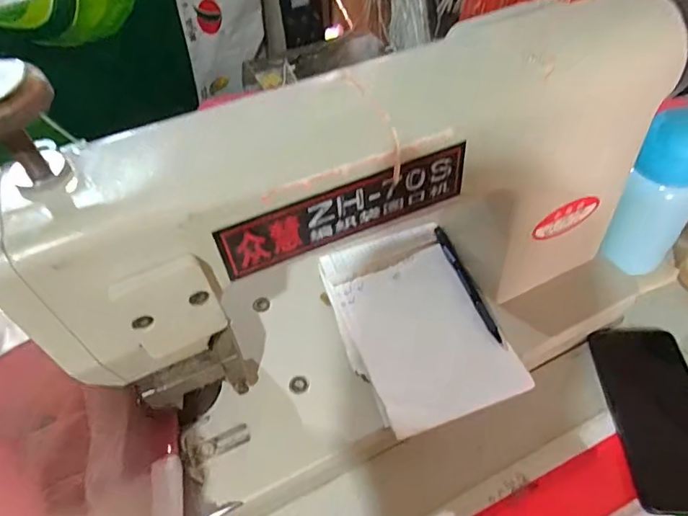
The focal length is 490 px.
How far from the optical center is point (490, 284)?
0.47m

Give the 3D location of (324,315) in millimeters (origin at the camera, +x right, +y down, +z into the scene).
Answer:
(-19, 56, 484)

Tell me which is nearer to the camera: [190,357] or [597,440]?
[190,357]

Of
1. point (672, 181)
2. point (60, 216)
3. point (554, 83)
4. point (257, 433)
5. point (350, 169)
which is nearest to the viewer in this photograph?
point (60, 216)

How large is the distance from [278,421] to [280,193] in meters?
0.23

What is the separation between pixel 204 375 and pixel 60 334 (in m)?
0.12

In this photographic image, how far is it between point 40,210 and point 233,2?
54.90 inches

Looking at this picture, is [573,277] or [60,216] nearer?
[60,216]

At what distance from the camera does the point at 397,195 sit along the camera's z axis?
12.51 inches

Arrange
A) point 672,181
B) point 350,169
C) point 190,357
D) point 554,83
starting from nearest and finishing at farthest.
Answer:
point 350,169
point 554,83
point 190,357
point 672,181

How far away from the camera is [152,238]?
26.2cm

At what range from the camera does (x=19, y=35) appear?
1.21m

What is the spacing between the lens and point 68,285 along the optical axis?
0.25 metres

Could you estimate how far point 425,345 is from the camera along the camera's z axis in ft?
1.44

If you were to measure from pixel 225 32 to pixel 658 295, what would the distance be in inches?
53.87

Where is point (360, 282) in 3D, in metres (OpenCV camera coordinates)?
(0.016, 0.025, 0.495)

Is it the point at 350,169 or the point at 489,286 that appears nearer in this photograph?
the point at 350,169

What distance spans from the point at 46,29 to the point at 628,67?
136.3 centimetres

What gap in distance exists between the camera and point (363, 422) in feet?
1.35

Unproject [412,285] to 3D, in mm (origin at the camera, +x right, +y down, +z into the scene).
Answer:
(67, 26, 483)

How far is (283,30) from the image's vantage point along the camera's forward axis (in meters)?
1.49

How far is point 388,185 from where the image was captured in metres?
0.31

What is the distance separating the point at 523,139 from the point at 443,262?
0.562ft
